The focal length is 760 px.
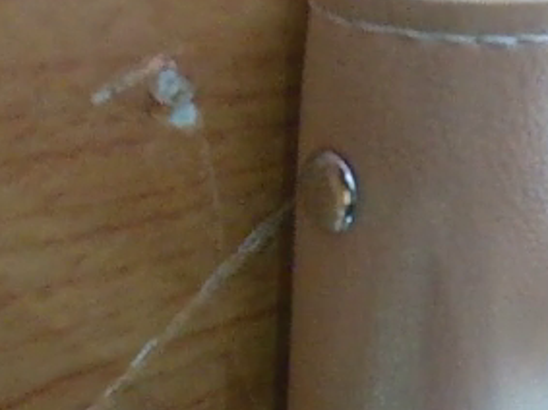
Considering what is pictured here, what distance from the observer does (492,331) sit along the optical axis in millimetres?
69

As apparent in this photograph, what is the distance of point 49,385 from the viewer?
0.063 metres

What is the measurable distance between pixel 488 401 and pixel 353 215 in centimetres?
2.7

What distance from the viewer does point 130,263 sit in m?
0.064

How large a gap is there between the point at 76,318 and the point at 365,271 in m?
0.024

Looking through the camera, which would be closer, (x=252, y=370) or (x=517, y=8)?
(x=517, y=8)

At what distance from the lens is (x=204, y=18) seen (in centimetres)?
6.1

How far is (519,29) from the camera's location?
5.5 centimetres

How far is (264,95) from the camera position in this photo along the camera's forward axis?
6.8 centimetres

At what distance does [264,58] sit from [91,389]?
0.105 feet

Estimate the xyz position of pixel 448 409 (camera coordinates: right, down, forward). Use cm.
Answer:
(1.7, 2.0, 7.0)

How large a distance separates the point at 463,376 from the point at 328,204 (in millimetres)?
22

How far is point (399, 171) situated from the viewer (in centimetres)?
5.9

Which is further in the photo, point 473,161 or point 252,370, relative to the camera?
point 252,370

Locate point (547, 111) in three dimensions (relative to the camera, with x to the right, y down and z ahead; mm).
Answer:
(22, -7, 59)

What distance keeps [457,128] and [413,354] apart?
0.021 meters

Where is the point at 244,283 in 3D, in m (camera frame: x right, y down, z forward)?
(-0.003, 0.008, 0.074)

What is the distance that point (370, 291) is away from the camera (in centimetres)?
6.4

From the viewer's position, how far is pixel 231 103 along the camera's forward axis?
65 millimetres
